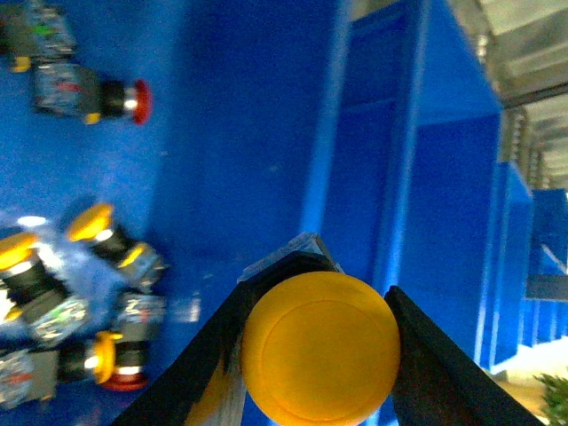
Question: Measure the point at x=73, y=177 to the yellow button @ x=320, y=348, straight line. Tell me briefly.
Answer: Estimated: 10.6 inches.

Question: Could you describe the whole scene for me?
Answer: A dark gripper at the bottom of the view holds a part with a round, orange-yellow cap above a blue tray or bin with divided sections. On the left, several similar small parts with yellow or red caps and black and grey bodies lie scattered on the blue surface. To the right are more blue compartments, with a blurry, light-coloured background beyond them.

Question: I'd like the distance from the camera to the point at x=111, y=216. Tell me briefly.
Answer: Close to 11.3 inches.

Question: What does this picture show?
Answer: It shows a gripper holding a part with a round orange-yellow cap over a blue, divided container where more small parts with yellow and red caps are lying.

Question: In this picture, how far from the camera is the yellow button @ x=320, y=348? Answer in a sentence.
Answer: I'd say 3.0 inches.

